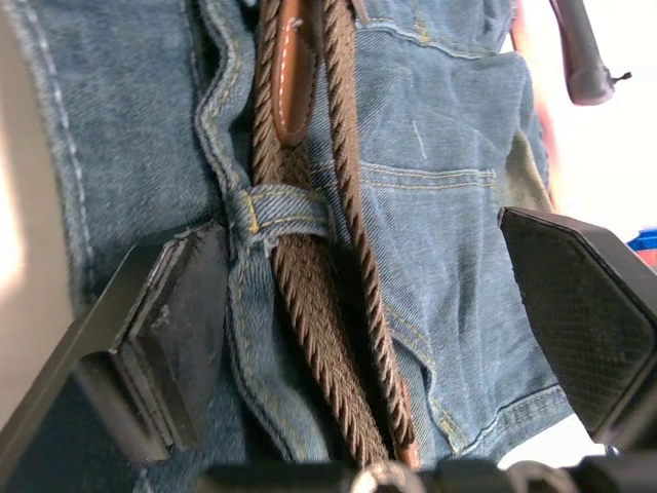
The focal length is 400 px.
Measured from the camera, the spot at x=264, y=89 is 106 millimetres away.
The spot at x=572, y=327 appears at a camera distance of 74 millimetres.
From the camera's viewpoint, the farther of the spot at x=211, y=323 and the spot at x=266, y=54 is the spot at x=266, y=54.
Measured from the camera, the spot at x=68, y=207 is 78 millimetres away.
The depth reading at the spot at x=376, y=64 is 170 millimetres.
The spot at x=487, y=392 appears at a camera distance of 211 millimetres.
